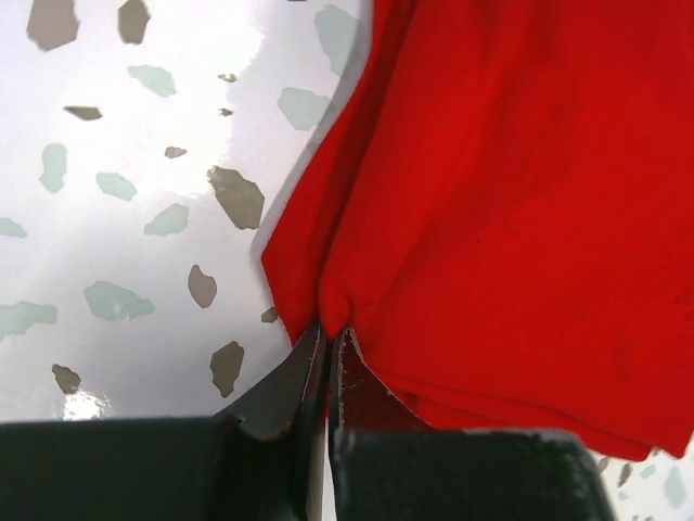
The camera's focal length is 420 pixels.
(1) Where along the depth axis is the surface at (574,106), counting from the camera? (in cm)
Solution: 17.3 centimetres.
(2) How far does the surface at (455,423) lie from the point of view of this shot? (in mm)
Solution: 177 millimetres.
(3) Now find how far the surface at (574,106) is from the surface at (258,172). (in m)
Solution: 0.131 metres.
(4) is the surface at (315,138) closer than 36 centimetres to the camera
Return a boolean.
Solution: True
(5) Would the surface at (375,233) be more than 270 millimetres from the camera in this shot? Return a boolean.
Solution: False
